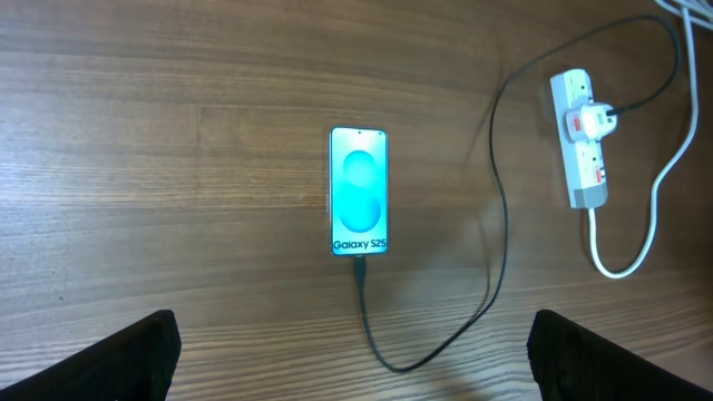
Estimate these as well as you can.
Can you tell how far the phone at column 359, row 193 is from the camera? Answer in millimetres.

Approx. 419 mm.

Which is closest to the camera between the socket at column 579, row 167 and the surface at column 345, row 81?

The surface at column 345, row 81.

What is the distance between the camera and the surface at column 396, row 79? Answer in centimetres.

Approx. 44.9 cm.

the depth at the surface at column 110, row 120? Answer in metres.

Approx. 0.339 m.

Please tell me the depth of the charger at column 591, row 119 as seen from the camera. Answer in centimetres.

Approx. 49.2 cm.

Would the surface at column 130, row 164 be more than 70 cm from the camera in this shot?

No.

